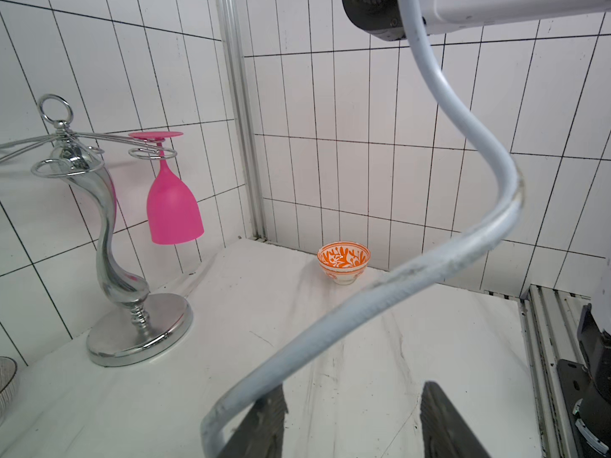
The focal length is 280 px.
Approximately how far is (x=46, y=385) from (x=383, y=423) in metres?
0.460

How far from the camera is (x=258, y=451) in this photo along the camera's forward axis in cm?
7.2

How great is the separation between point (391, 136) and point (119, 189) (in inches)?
20.85

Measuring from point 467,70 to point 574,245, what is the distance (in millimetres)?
367

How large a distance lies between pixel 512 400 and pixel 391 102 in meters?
0.517

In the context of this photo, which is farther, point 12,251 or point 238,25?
point 238,25

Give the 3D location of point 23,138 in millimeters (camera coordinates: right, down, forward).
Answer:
(-388, -118, 464)

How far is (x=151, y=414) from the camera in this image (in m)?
0.385

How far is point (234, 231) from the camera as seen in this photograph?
2.688 ft

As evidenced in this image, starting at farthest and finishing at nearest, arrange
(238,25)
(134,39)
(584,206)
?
(238,25) > (134,39) > (584,206)

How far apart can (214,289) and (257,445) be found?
56.9cm

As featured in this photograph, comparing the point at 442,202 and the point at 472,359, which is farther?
the point at 442,202

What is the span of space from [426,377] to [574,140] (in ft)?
1.450

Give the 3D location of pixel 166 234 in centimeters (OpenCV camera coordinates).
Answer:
(-22.7, 0.9, 51.6)

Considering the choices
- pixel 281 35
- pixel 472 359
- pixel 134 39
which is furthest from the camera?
pixel 281 35

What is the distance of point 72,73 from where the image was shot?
19.51 inches

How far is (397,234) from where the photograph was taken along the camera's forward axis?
2.164ft

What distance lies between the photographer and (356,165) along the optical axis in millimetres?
656

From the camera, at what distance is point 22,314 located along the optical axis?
0.487 meters

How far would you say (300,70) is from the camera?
65.1 cm

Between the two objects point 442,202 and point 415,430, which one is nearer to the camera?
point 415,430

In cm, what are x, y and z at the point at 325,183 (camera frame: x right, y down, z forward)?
(5.6, -10.8, 72.0)

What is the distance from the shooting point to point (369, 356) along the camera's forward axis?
422mm
